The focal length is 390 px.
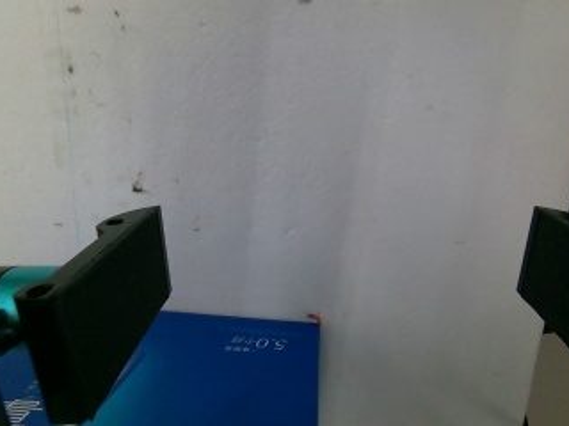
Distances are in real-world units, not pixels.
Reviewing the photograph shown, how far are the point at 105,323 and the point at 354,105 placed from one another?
17.5 centimetres

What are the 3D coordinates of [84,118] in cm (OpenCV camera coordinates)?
(-11.5, -5.5, 22.8)

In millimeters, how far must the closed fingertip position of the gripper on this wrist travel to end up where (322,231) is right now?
117

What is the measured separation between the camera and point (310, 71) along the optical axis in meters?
0.211

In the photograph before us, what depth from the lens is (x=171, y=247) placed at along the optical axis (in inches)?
9.40

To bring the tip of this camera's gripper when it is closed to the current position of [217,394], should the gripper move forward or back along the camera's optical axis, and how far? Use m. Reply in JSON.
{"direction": "forward", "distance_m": 0.064}

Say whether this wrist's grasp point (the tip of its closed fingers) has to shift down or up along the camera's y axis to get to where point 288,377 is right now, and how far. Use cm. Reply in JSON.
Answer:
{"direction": "down", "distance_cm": 7.4}

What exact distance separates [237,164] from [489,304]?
174mm

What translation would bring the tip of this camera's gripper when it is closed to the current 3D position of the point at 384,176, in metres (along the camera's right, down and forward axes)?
(0.040, -0.027, 0.107)

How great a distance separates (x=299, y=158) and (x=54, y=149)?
14.4cm

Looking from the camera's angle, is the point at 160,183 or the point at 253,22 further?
the point at 160,183

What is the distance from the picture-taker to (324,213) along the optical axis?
0.741ft

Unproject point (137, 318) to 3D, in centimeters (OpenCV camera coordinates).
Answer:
(-3.2, 2.4, 8.7)

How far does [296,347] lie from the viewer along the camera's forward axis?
0.212 m

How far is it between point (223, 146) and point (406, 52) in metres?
0.114

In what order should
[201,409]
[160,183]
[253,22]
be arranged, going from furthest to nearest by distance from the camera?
[160,183]
[253,22]
[201,409]

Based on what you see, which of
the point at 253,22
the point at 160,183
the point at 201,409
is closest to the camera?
the point at 201,409

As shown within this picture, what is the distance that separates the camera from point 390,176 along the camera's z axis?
0.715ft

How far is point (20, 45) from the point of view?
0.222 meters

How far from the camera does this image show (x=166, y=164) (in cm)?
22.9

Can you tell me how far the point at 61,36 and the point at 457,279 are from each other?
0.267 m

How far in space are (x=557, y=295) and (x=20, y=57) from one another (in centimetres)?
27.4

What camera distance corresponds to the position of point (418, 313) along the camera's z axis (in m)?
0.233

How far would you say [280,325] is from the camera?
0.766 ft

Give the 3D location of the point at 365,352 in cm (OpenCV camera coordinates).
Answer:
(5.1, 8.8, 24.1)

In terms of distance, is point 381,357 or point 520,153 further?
point 381,357
